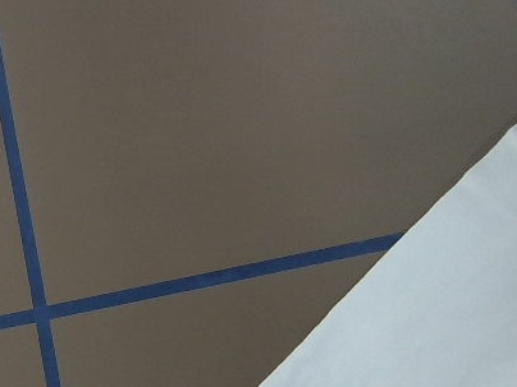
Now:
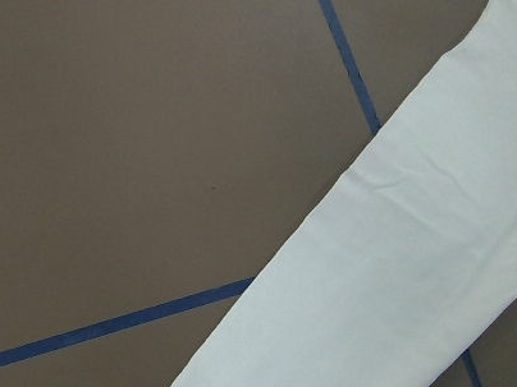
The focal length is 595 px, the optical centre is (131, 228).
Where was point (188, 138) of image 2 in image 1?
[340, 81]
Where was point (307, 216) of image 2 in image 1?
[467, 171]
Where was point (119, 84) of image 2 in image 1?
[269, 22]
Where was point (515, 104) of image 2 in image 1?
out of view
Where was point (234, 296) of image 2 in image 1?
[382, 251]
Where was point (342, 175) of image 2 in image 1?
[510, 129]
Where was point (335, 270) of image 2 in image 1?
[495, 230]
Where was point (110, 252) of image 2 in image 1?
[251, 195]
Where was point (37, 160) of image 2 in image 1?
[180, 97]
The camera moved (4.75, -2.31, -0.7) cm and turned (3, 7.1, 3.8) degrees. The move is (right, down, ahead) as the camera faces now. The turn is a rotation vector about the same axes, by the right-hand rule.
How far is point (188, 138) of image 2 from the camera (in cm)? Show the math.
Same point in image 1: (340, 81)
Lens distortion: small
Corrected for the turn = (340, 81) rotated by (-3, -7.1, -3.8) degrees = (250, 108)
Disparity in x = 250 − 188 = 62 px
Pixels from centre = 250 − 131 = 119 px
Depth = (focal length × move right − pixels from centre × move ahead) ÷ disparity = (595 × 4.75 − 119 × (-0.7)) ÷ 62 = (2826.25 − (-83.3)) ÷ 62 = 2909.55 ÷ 62 = 46.9 cm
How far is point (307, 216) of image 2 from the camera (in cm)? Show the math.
Same point in image 1: (467, 171)
Lens distortion: small
Corrected for the turn = (467, 171) rotated by (-3, -7.1, -3.8) degrees = (371, 186)
Disparity in x = 371 − 307 = 64 px
Pixels from centre = 371 − 131 = 240 px
Depth = (focal length × move right − pixels from centre × move ahead) ÷ disparity = (595 × 4.75 − 240 × (-0.7)) ÷ 64 = (2826.25 − (-168)) ÷ 64 = 2994.25 ÷ 64 = 46.8 cm
